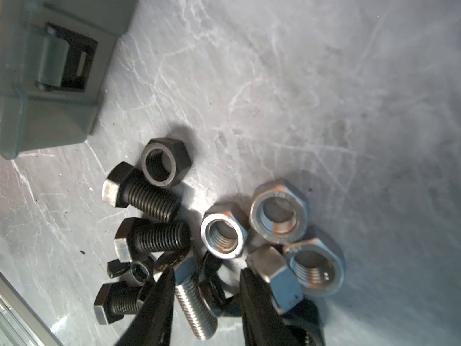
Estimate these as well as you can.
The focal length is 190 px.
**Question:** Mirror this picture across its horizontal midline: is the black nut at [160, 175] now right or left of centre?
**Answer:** left

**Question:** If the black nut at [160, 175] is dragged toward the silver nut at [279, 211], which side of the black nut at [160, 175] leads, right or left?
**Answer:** right

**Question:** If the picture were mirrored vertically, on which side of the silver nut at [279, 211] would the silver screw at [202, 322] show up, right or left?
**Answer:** left

